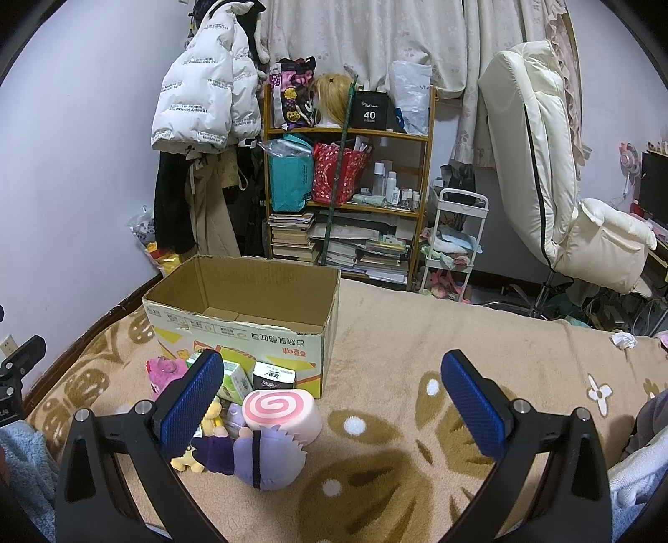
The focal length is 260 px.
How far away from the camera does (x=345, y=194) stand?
1043mm

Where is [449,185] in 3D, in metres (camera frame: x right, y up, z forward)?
(0.426, 0.334, 0.826)

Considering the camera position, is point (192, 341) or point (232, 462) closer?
point (232, 462)

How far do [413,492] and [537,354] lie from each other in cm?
35.3

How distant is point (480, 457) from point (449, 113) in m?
1.322

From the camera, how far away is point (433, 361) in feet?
1.190

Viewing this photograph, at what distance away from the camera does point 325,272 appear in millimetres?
371

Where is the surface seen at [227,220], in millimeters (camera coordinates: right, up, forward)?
(-476, 259, 1086)

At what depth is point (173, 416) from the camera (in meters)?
0.062

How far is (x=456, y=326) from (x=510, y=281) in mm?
1174

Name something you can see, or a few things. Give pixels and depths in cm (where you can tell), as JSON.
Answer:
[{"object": "green carton", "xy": [233, 378], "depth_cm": 25.2}, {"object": "pink swirl cushion", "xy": [280, 412], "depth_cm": 23.1}, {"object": "cream recliner", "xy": [551, 175]}, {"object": "purple-haired doll", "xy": [259, 457], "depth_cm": 17.9}, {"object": "cluttered shelf", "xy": [346, 175], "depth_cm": 99.3}, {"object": "white cart", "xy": [454, 233], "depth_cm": 100.6}]

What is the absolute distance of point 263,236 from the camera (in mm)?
1213

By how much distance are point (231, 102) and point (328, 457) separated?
40.14 inches

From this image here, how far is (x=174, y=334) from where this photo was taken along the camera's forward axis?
0.931ft

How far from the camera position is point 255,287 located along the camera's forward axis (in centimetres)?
40.2

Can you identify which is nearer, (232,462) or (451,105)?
(232,462)

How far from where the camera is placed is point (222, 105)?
0.687 meters

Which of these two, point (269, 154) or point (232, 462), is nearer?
point (232, 462)
